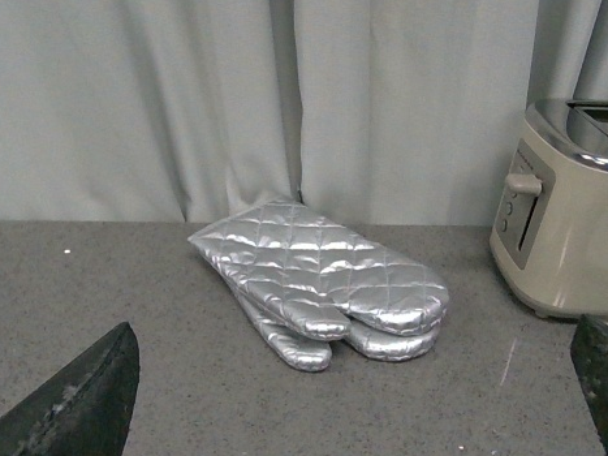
Operator: From this vantage point, how far off is the spot at pixel (x=210, y=160)?
Robot: 0.641 m
Operator: Give me the range from the camera to the spot at pixel (x=214, y=67).
Robot: 0.565 m
Operator: Judging from the image, how far is the spot at pixel (x=214, y=67) from the spot at pixel (x=210, y=160)?
Robot: 0.120 m
Operator: How far is it from the spot at pixel (x=356, y=425) over to the spot at pixel (x=257, y=437)?
Robot: 0.080 m
Operator: How much farther from the viewer is the spot at pixel (x=542, y=325) than the spot at pixel (x=356, y=425)?
Robot: 0.110 m
Operator: What's the distance from my viewpoint to the spot at pixel (x=257, y=437)?
Robot: 0.401 m
Operator: Camera-wise, the spot at pixel (x=402, y=323) or the spot at pixel (x=11, y=226), which is closer?
Robot: the spot at pixel (x=402, y=323)
Operator: The spot at pixel (x=402, y=323) to the spot at pixel (x=11, y=226), how far?
Robot: 0.501 m
